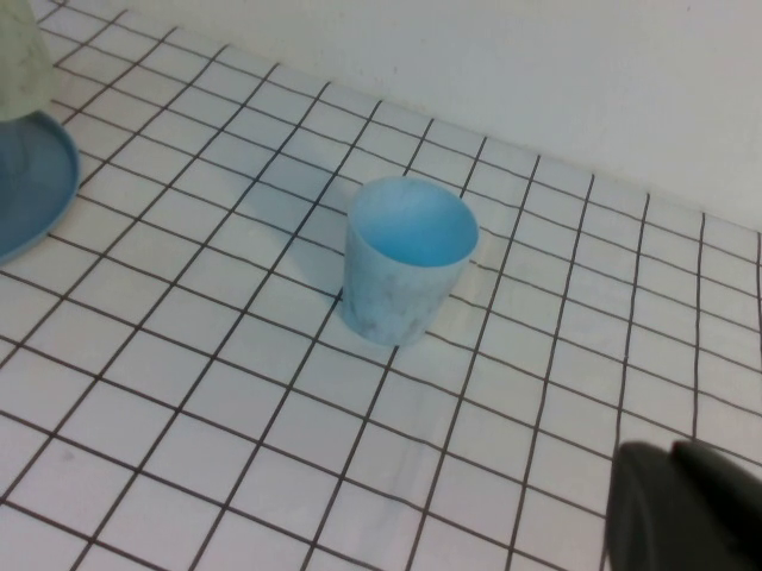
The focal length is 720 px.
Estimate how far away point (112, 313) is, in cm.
43.1
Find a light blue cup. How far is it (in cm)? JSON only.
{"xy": [404, 267], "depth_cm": 38.6}
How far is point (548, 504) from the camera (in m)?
0.408
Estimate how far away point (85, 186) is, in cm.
49.7
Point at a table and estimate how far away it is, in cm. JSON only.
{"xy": [238, 394], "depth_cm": 41.2}
